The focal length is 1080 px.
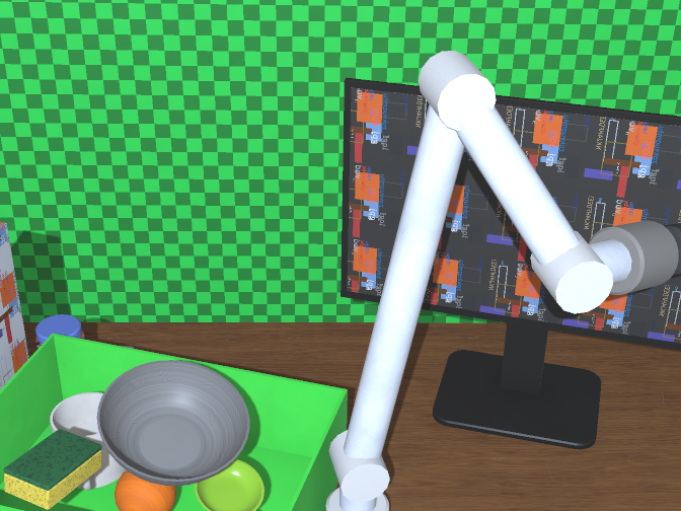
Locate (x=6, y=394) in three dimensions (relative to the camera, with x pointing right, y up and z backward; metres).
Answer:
(-0.405, -0.169, -1.314)

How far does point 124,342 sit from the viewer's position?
1600mm

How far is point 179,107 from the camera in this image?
1651 mm

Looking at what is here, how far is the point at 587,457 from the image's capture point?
4.573 feet

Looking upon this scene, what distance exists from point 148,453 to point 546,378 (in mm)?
586

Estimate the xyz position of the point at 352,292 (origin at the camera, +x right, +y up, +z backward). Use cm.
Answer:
(1.6, -5.1, -147.2)

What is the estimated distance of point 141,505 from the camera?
4.065 feet

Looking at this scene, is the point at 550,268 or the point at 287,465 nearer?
the point at 550,268

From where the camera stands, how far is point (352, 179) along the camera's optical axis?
54.48 inches

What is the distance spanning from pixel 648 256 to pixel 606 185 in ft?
0.884

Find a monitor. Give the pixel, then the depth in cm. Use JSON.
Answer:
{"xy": [593, 195], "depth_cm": 130.7}

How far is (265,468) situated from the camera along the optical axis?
4.473 feet

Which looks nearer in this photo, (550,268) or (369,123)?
(550,268)

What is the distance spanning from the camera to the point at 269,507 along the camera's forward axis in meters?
1.305

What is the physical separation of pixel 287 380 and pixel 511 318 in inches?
12.44

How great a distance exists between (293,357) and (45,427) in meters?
0.362

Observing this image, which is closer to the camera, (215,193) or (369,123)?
(369,123)

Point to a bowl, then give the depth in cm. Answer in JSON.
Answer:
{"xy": [231, 489], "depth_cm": 124.9}

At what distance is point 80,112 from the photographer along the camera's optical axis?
5.418 feet
